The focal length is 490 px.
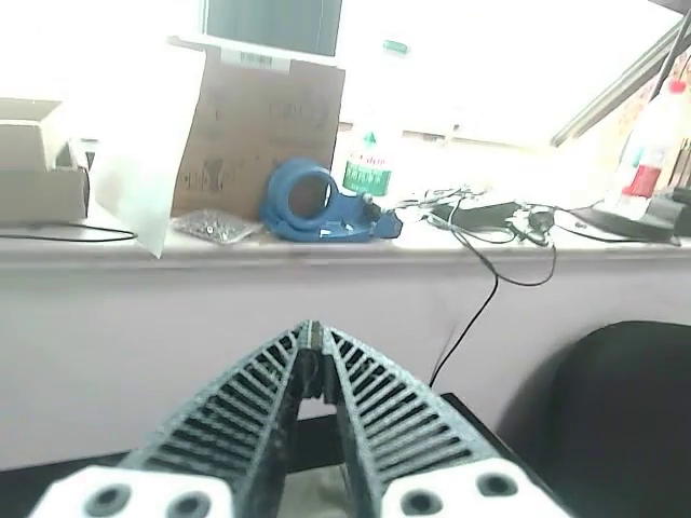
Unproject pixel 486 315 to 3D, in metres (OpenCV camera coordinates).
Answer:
(0.193, 0.083, 0.651)

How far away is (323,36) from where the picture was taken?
1.576ft

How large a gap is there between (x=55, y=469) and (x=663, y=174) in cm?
87.3

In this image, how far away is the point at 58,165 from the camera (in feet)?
1.39

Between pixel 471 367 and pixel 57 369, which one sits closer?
pixel 57 369

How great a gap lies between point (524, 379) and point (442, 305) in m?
0.22

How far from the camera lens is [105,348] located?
0.47 meters

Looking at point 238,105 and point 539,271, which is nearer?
point 238,105

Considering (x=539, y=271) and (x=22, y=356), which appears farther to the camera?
(x=539, y=271)

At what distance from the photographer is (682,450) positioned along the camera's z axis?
61.6 cm

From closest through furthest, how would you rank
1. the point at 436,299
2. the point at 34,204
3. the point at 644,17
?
the point at 34,204, the point at 436,299, the point at 644,17

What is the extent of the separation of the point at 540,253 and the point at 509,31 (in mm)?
418

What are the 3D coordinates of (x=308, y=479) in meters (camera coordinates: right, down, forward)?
(-0.038, 0.267, 0.579)

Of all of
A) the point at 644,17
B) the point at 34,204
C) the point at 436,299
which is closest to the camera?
the point at 34,204

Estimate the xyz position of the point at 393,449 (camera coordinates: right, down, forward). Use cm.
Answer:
(0.9, 3.5, 8.7)

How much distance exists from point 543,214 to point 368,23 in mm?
367

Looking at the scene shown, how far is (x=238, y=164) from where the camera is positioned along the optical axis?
46.9 cm

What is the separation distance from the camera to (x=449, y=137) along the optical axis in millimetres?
873

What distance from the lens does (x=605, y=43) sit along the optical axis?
0.89 meters

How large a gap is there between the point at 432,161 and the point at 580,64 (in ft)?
1.11

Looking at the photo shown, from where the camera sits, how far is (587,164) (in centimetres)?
98.0

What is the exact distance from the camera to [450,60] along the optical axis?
31.89 inches

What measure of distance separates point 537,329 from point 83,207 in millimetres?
589
